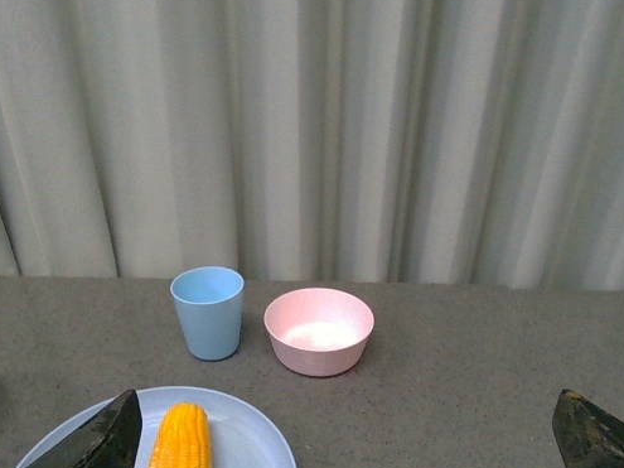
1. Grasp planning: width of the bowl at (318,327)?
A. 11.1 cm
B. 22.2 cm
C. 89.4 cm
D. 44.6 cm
A
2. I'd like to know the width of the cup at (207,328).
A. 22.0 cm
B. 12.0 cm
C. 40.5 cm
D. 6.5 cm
D
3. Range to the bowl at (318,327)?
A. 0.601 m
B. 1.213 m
A
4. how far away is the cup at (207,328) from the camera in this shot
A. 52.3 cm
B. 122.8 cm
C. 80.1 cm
A
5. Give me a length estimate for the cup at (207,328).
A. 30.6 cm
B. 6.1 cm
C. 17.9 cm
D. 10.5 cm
D
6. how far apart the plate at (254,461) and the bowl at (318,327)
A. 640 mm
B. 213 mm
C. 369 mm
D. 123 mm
B
